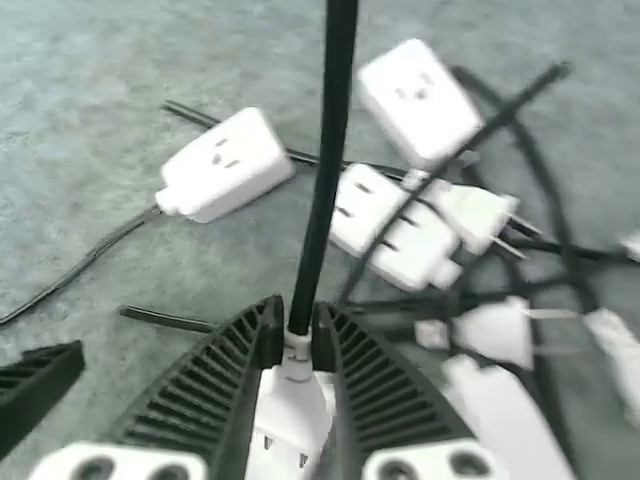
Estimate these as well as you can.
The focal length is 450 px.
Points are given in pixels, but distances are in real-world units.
Operator: Distance between the point at [471, 301] and the point at [198, 367] please
Robot: ~117 millimetres
Operator: What's the z-distance of the point at [198, 367] from the camera?
Robot: ~101 millimetres
Operator: From the camera, how far is the point at [266, 231]?
Robot: ~211 millimetres
Operator: At what distance from the camera does the point at [471, 301] appear?
Robot: ~179 millimetres
Operator: Find the depth of the point at [82, 198].
Robot: ~236 millimetres
Operator: What depth does the camera see the point at [455, 263] at?
Robot: ~186 millimetres
